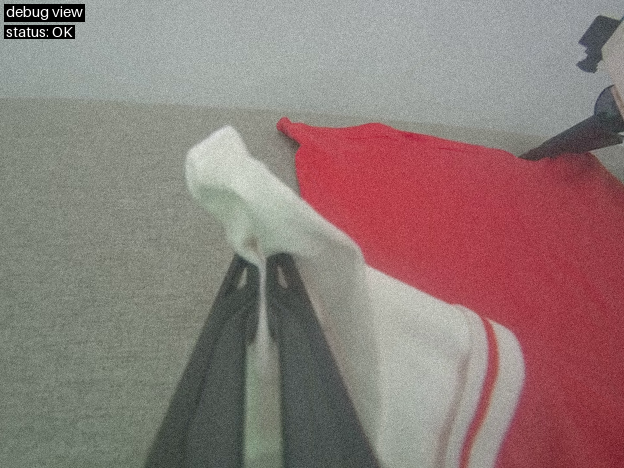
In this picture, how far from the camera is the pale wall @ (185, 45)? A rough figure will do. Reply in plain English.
Seen from the camera, the pale wall @ (185, 45) lies at a depth of 42 cm.

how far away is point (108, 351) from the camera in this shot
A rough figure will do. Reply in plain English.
The camera sees point (108, 351) at a depth of 13 cm.

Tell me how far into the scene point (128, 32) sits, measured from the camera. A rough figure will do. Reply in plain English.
In camera coordinates, point (128, 32) has a depth of 40 cm.

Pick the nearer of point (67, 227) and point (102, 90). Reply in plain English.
Between point (67, 227) and point (102, 90), the one that comes first in depth is point (67, 227).

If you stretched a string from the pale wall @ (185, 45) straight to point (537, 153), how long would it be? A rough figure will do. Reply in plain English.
Going straight from the pale wall @ (185, 45) to point (537, 153) covers 46 cm.

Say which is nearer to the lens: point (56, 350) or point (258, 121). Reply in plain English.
When point (56, 350) and point (258, 121) are compared by distance to the camera, the closer is point (56, 350).

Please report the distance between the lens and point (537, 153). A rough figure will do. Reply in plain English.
Seen from the camera, point (537, 153) lies at a depth of 35 cm.

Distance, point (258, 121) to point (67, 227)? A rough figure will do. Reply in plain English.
The actual distance between point (258, 121) and point (67, 227) is close to 20 cm.

